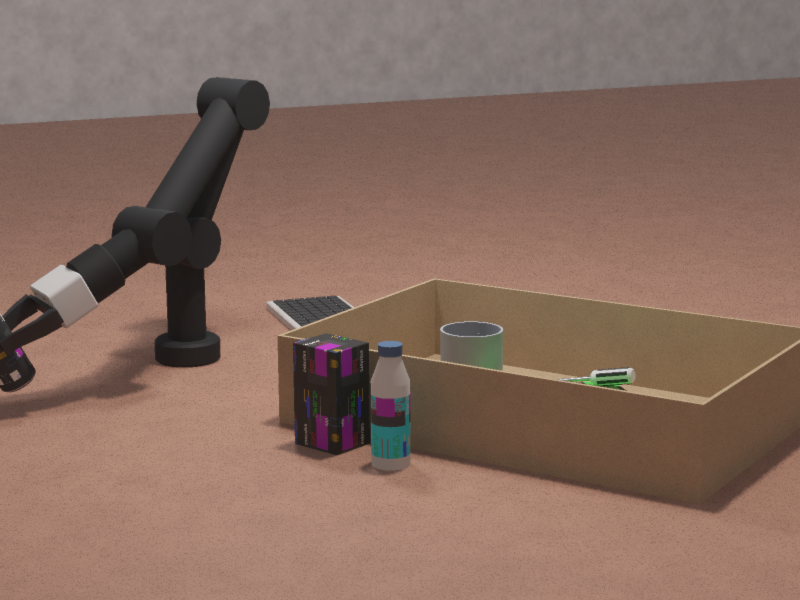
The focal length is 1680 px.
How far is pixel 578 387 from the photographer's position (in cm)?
199.3

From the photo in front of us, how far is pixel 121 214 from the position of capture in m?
2.350

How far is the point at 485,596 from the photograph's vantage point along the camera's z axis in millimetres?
1686

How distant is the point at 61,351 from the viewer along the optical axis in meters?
2.609

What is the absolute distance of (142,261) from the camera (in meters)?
2.327

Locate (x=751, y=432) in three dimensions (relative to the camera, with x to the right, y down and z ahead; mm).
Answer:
(430, 162, 2058)

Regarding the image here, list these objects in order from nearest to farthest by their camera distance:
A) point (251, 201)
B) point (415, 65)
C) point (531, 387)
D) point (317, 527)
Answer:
1. point (317, 527)
2. point (531, 387)
3. point (251, 201)
4. point (415, 65)

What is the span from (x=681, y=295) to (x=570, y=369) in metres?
0.572

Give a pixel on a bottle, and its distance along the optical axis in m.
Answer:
(390, 409), 2.040 m

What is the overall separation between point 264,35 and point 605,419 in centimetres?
377.7

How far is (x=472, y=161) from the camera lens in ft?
14.652

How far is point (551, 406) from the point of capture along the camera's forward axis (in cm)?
201.8

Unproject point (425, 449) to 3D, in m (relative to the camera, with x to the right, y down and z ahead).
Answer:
(0.032, 0.189, 2.130)

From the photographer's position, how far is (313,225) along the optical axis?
3603 millimetres

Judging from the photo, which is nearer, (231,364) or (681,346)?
(681,346)

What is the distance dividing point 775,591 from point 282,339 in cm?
78.6

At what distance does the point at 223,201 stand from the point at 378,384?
1.924 metres

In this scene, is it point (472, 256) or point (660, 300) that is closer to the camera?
point (660, 300)
